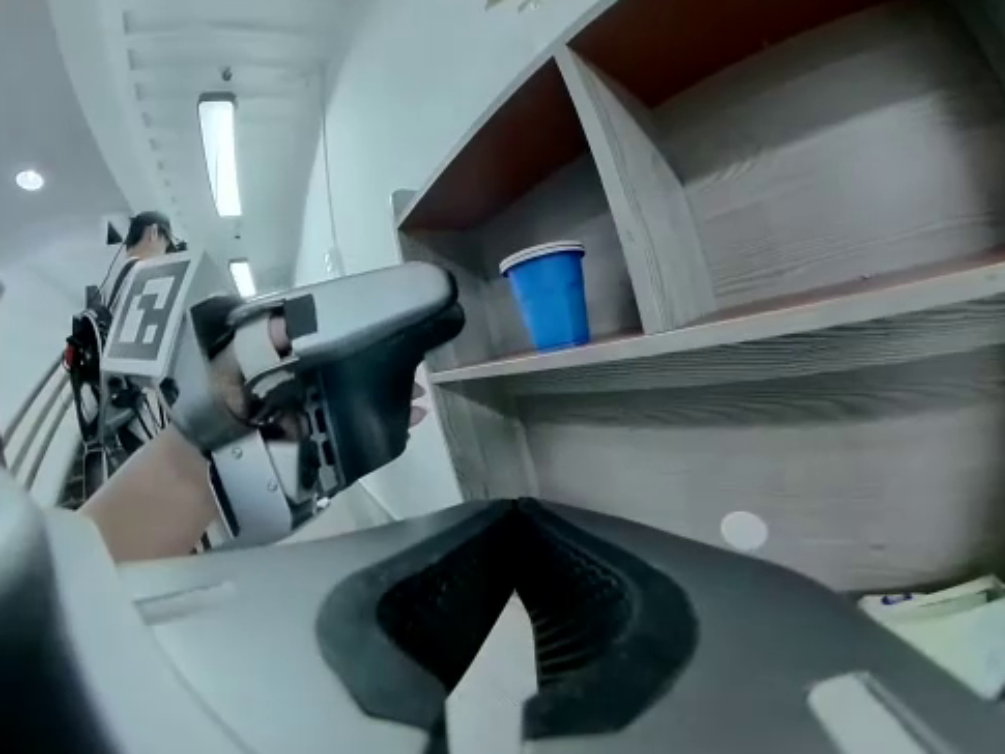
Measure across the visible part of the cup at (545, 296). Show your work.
Actual size ≈ 6.0 cm
Endpoints: (514, 302), (586, 290)
Size in pixels = √((586 - 514)² + (302 - 290)²) = 73 px
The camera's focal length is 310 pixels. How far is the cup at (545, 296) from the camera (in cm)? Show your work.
Depth = focal length · actual size / size in pixels = 310 · 6.0 / 73 = 25.5 cm
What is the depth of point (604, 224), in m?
0.32
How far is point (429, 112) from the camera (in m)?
0.51
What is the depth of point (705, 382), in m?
0.26
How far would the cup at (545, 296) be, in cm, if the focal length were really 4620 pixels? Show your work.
Depth = focal length · actual size / size in pixels = 4620 · 6.0 / 73 = 379.7 cm
